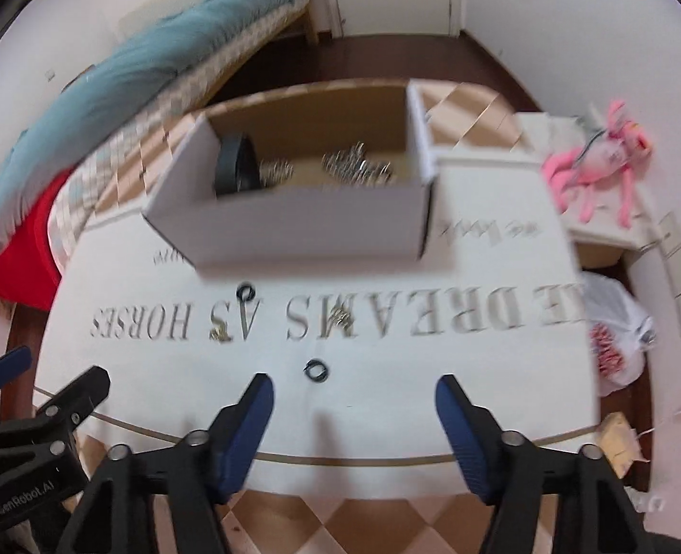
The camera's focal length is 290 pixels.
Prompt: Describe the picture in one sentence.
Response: A robot gripper faces a white table printed with upside-down words, holding an open box with chains and a black round object inside, with small rings and gold-coloured items in front of it.

Prompt: farther from camera: the spot at pixel [235, 165] or the spot at pixel [404, 400]?
Response: spot at pixel [235, 165]

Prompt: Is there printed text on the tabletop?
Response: Yes, there is printed text on the tabletop.

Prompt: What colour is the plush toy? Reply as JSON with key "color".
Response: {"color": "pink"}

